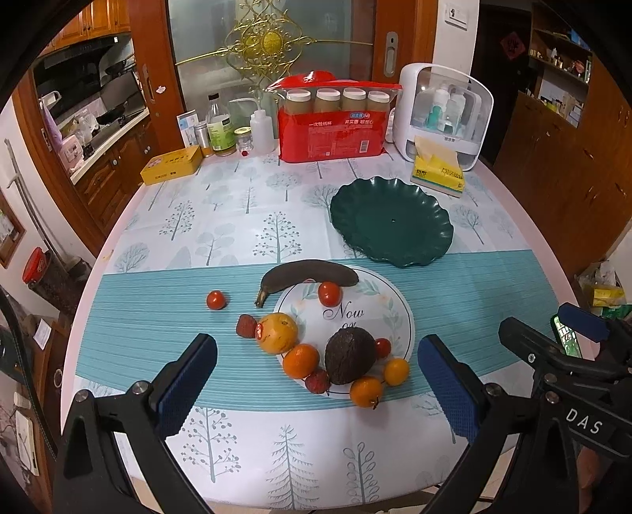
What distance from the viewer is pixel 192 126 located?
0.60 meters

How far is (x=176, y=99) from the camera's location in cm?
53.3

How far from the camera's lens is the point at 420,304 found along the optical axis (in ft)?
1.14

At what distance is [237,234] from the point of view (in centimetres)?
43.7

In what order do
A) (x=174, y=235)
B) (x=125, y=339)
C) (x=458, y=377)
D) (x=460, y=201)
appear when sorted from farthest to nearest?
(x=460, y=201) > (x=174, y=235) > (x=125, y=339) > (x=458, y=377)

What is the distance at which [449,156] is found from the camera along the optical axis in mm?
505

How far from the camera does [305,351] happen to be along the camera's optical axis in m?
0.27

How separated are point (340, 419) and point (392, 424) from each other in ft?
0.22

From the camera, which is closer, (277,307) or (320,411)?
(320,411)

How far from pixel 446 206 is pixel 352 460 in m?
0.53

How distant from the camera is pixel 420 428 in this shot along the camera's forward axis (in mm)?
238

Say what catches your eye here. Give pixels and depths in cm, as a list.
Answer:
- yellow tin [169,163]: 55.1 cm
- empty dark green scalloped plate [391,221]: 44.8 cm
- dark avocado [349,354]: 25.8 cm
- yellow tissue pack [436,172]: 49.2 cm
- dark banana [308,273]: 35.2 cm

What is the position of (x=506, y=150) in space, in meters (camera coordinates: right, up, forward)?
(1.777, 1.086, 1.514)

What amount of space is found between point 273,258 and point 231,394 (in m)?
0.23

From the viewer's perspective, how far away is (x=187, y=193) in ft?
1.74

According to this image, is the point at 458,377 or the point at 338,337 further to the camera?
the point at 338,337

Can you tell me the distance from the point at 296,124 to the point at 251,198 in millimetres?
201

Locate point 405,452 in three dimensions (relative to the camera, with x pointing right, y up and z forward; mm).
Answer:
(113, -228, 221)
